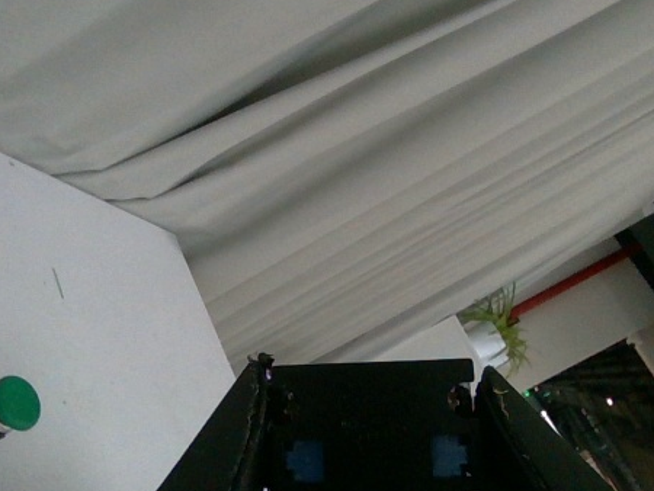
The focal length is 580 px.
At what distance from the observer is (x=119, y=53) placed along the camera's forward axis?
1.815 feet

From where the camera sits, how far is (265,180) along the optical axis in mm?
879

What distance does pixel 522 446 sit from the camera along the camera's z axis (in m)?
0.076

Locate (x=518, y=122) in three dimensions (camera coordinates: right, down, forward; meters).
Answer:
(0.312, -0.201, 0.953)

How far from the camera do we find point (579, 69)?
3.032ft

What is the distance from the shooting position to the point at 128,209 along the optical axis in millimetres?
841

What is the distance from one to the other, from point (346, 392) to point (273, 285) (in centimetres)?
107.6

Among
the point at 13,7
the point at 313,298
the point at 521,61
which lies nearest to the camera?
the point at 13,7

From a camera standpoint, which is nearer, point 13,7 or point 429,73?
point 13,7

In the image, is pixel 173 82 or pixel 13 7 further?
pixel 173 82

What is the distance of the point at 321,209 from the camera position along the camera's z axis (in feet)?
3.313

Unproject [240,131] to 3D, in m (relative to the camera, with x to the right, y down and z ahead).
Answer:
(-0.110, -0.145, 0.732)

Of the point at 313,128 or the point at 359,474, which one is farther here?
the point at 313,128

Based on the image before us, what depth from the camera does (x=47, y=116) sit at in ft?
1.959

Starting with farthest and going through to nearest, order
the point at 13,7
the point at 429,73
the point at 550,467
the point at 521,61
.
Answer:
the point at 521,61 > the point at 429,73 > the point at 13,7 > the point at 550,467

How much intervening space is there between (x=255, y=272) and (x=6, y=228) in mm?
511

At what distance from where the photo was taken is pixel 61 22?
49.0 centimetres

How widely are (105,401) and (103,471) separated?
7.9cm

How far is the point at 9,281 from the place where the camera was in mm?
543

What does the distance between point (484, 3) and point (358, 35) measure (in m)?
0.166

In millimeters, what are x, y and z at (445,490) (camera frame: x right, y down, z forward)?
(17, 35, 84)

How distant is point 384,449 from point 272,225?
0.946 meters

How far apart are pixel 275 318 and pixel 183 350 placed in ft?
1.676
